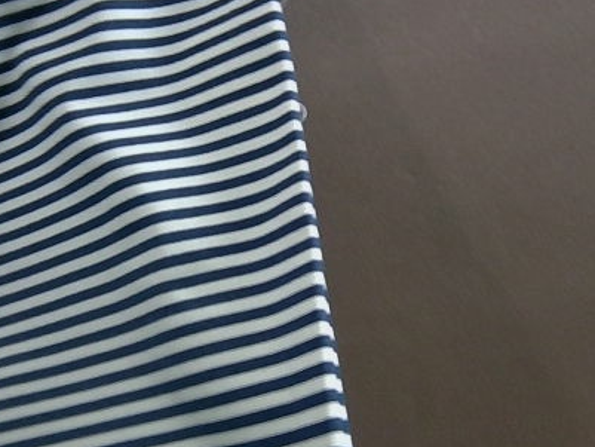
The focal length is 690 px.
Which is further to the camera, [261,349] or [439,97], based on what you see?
[439,97]

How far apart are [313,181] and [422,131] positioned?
37 mm

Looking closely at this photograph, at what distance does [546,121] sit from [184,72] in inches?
4.42

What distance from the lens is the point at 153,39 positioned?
21.8 cm

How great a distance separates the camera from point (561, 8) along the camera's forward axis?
212 millimetres

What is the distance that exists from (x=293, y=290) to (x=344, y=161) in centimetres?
4.7

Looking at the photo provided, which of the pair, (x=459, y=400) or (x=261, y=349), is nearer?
(x=261, y=349)

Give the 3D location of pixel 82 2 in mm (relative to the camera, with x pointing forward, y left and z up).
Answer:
(219, 68, 70)

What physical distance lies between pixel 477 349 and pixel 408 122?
72 millimetres

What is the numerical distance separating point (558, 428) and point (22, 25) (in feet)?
0.686

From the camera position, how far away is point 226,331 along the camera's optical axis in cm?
18.9

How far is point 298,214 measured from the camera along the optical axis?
7.76 inches

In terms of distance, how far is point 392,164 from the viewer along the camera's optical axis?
212mm

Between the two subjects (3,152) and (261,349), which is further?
(3,152)

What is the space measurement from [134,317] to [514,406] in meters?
0.116

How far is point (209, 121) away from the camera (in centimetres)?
21.1

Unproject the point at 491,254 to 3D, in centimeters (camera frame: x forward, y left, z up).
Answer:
(20.9, -5.9, -1.0)

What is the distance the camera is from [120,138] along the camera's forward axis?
0.209 metres

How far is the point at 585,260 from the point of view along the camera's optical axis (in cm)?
20.7

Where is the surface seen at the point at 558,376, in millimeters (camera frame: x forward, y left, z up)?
(205, -78, -46)

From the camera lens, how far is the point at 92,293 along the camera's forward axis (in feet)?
0.667
